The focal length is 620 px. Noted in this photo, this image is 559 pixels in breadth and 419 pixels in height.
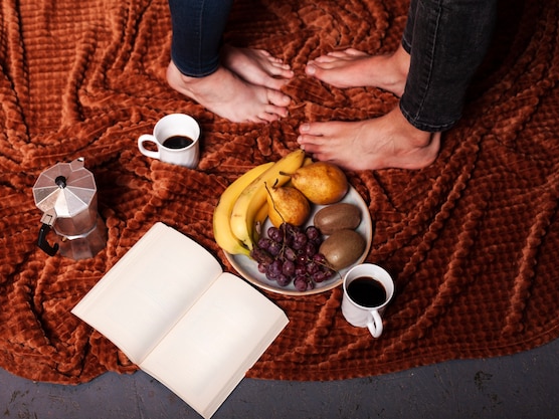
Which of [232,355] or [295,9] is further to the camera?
[295,9]

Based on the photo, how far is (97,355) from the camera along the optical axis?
114 cm

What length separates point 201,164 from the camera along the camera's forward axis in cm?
134

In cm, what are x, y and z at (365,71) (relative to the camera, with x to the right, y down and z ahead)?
(20, -32, 144)

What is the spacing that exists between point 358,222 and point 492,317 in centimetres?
32

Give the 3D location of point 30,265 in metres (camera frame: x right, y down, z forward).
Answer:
(-0.50, 0.11, 1.22)

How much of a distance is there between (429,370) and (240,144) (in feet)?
2.00

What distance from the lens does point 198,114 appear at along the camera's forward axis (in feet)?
4.61

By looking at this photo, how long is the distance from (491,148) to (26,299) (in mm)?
1029

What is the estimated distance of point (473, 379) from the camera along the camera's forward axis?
45.8 inches

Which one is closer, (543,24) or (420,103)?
(420,103)

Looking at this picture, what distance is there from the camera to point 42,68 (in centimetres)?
145

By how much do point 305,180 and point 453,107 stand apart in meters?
0.31

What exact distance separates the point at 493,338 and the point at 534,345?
81 mm

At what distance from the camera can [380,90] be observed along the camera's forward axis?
4.74 ft

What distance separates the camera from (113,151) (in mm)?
1338

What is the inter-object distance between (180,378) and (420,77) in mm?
680

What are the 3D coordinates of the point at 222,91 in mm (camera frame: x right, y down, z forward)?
(-126, -260, 1361)

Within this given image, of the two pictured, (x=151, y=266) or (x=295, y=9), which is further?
(x=295, y=9)

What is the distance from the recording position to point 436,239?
128cm

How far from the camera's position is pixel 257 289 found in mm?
1197
